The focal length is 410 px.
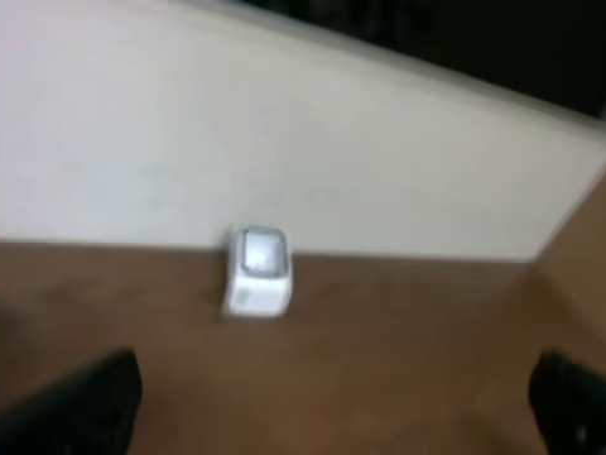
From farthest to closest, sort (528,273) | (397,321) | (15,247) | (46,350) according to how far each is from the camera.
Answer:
1. (528,273)
2. (397,321)
3. (15,247)
4. (46,350)

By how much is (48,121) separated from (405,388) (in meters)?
0.61

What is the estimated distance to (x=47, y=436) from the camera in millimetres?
68

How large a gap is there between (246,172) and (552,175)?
67.5 centimetres

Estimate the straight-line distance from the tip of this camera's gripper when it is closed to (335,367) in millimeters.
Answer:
543

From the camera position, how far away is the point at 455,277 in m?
0.91

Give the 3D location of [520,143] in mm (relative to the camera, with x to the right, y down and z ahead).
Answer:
(427, -165, 771)

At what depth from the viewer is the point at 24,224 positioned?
590 millimetres

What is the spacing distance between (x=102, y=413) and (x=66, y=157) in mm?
549

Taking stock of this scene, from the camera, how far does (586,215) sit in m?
0.94

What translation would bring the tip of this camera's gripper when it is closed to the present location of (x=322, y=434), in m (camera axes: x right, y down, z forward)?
(0.020, 0.229, 0.425)

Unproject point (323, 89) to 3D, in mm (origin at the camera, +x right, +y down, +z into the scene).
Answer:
(31, -198, 586)

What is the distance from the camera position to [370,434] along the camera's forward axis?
540 millimetres

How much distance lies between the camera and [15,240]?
60.1cm

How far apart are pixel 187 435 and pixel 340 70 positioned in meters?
0.50

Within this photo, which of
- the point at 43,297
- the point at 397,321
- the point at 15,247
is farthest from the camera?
the point at 397,321

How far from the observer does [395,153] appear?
69.9 centimetres

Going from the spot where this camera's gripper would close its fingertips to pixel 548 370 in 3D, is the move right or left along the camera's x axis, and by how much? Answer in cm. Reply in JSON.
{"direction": "right", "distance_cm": 4.7}

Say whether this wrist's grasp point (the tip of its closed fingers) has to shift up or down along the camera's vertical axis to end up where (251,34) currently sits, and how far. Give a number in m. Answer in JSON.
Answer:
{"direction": "up", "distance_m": 0.274}

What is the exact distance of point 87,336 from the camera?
20.65 inches

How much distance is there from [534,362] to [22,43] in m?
0.94

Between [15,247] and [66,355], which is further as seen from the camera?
[15,247]

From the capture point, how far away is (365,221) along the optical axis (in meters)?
0.79

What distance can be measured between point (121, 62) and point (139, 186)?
0.571 feet

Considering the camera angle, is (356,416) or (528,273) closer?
(356,416)

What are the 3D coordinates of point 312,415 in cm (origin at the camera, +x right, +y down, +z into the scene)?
(1.3, 24.6, 53.5)

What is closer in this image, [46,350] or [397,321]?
[46,350]
